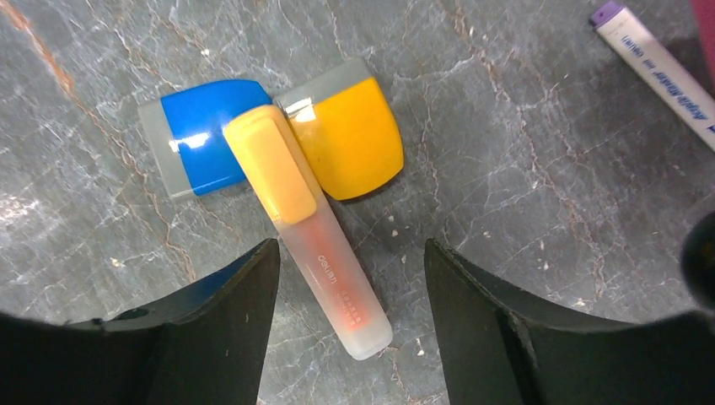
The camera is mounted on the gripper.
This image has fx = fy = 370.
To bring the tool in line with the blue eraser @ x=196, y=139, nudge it left.
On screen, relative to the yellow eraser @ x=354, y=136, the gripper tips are lower.
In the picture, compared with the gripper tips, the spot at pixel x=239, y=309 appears lower.
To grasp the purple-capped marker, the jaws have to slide right.
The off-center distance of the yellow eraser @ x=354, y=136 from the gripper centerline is 0.1 cm to the right.
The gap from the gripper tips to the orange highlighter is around 1.9 cm.
